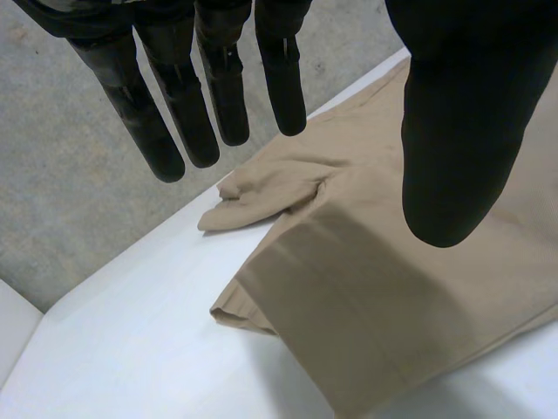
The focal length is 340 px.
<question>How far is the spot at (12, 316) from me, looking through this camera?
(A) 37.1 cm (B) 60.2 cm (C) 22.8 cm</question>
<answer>B</answer>
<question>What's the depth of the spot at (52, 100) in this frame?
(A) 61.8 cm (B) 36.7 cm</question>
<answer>A</answer>
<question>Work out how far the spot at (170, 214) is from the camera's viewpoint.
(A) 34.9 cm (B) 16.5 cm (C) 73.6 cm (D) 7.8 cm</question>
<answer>C</answer>
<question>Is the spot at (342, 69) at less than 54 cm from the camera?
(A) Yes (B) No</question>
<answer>B</answer>
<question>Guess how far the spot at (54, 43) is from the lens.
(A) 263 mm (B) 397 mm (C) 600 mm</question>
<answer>C</answer>
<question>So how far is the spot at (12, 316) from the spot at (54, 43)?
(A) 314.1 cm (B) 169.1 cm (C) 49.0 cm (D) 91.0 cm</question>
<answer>C</answer>
